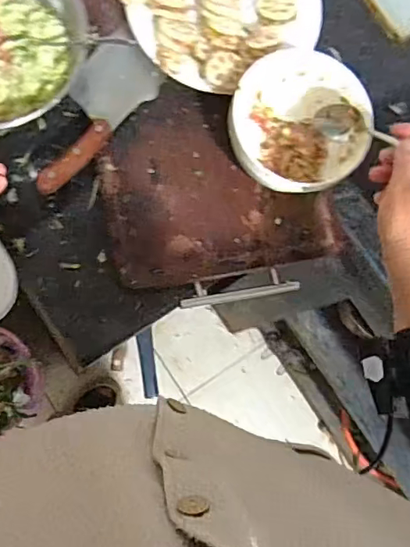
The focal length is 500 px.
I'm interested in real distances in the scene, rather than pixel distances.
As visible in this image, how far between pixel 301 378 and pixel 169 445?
105.2cm

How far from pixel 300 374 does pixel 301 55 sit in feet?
2.816

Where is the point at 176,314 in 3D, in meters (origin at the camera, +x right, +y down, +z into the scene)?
(-0.078, 0.111, 1.329)

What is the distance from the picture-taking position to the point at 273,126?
0.632 m

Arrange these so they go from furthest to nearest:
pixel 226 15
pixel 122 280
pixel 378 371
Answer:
pixel 226 15
pixel 122 280
pixel 378 371

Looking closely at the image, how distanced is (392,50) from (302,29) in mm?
155

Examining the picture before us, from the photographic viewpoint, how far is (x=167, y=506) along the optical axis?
222mm

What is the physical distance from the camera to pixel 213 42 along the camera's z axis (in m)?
0.617

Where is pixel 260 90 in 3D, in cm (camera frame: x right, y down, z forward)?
(6.1, -21.2, 62.8)

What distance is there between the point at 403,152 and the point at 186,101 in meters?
0.268

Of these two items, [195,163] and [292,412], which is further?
[292,412]

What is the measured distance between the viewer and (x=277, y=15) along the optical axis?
655 millimetres

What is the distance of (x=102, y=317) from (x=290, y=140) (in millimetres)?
303

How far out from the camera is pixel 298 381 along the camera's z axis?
1.313 meters

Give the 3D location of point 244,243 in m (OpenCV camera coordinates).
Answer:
(0.045, -0.033, 0.612)

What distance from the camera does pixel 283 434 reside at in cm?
136.2

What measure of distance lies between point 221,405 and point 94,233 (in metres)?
0.873

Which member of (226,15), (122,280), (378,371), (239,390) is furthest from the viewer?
(239,390)

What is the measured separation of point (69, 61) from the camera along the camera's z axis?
57.3 cm

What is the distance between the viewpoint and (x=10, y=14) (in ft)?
1.898

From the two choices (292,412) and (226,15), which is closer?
(226,15)

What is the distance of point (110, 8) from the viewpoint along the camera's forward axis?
636 mm

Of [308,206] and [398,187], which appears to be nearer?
[398,187]
